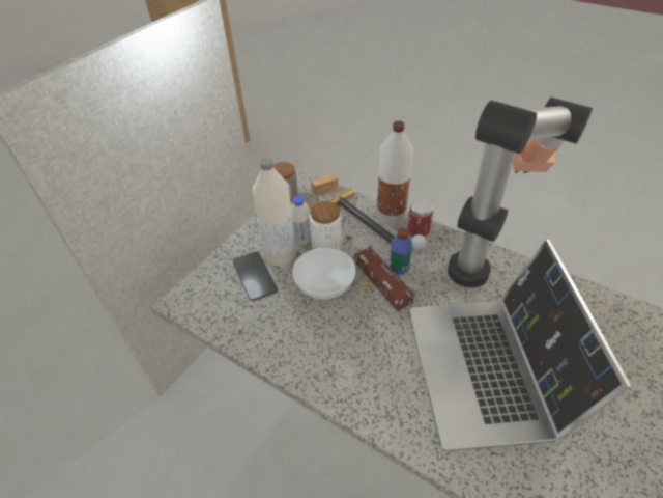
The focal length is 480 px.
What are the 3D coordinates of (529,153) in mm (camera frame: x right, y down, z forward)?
(488, -236, 1170)

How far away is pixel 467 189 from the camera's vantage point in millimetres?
2634

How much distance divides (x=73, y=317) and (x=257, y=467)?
109.4 centimetres

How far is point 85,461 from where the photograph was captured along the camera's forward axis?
1663 mm

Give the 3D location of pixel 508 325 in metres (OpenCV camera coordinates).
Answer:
(0.418, 0.180, 1.124)

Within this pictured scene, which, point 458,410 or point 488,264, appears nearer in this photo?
point 458,410

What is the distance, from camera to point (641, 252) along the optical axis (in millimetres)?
2270

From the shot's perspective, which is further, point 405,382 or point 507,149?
point 405,382

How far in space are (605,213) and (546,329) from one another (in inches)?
70.75

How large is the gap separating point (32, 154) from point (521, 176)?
2401mm

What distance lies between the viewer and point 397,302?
45.31 inches

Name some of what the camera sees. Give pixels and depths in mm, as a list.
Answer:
- block (324, 185): 1476 mm
- bottle (401, 252): 1199 mm
- box (384, 279): 1198 mm
- jar (420, 217): 1296 mm

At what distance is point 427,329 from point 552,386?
28.7 cm

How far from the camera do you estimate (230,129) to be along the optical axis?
1.585 metres

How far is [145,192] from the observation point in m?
1.378

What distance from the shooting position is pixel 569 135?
1031 mm

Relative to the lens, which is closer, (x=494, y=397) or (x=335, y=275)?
(x=494, y=397)

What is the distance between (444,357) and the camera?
106.9 centimetres
